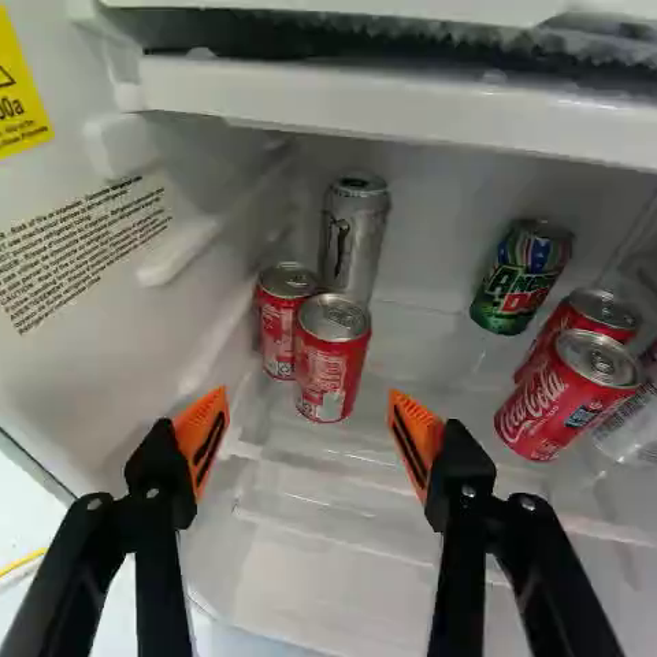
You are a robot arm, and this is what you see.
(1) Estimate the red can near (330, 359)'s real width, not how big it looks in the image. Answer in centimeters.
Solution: Approx. 5.4 cm.
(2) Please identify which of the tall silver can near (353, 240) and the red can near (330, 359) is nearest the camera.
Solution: The red can.
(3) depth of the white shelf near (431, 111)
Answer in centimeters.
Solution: Approx. 10.4 cm.
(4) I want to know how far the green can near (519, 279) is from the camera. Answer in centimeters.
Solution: Approx. 34.1 cm.
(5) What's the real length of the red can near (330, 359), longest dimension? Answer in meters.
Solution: Approx. 0.113 m.
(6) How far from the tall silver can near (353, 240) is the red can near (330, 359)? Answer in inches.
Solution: Approx. 5.2 in.
